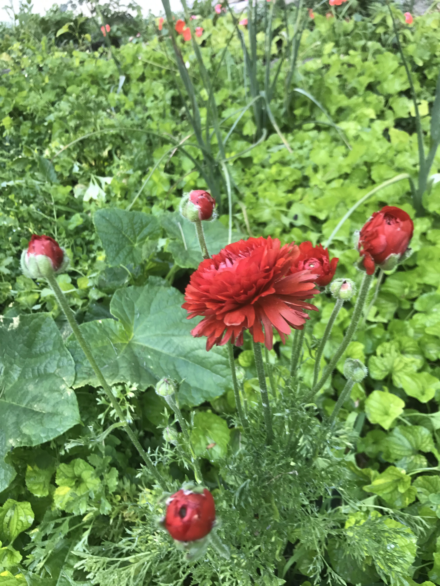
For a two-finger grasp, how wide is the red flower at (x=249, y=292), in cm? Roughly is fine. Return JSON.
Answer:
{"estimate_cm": 7}
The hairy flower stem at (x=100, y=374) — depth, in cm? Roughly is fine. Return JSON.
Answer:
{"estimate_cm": 27}
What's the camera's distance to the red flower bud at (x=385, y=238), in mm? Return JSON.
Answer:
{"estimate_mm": 249}
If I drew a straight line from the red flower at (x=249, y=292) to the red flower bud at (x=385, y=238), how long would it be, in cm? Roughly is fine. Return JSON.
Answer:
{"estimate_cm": 8}
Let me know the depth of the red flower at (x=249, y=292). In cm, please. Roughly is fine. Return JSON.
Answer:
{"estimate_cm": 25}
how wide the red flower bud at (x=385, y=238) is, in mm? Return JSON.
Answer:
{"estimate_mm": 27}
